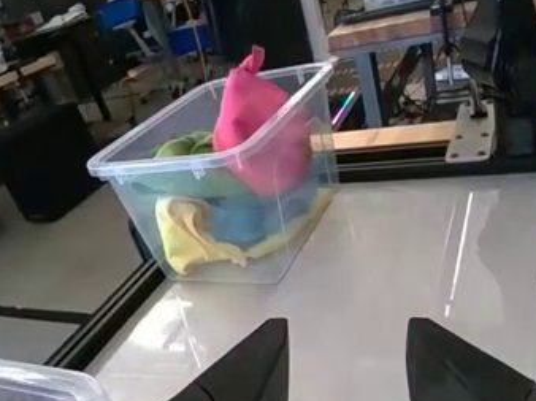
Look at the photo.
Operator: teleop check: sideways distance from claw to the magenta towel at x=273, y=170?
Robot: 1.7 inches left
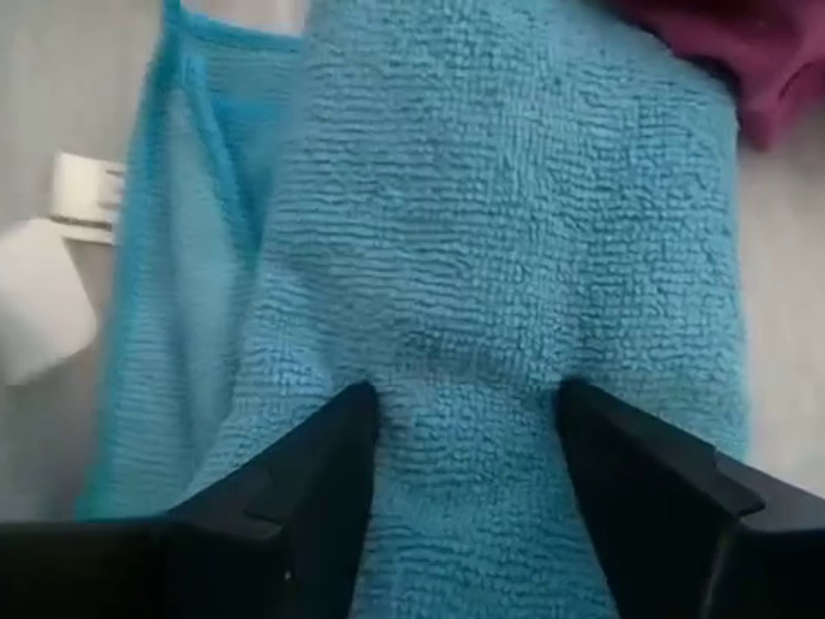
Operator: teleop check: sideways distance from claw to the light blue towel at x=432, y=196?
Robot: 0.4 inches left
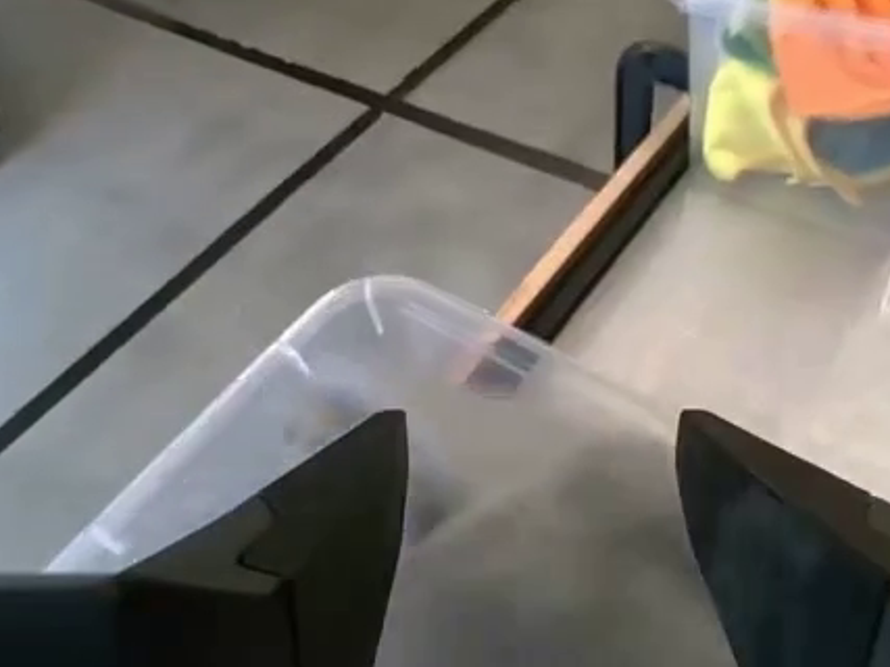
Operator: teleop check: sideways distance from claw to the orange towel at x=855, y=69?
Robot: 7.4 inches right
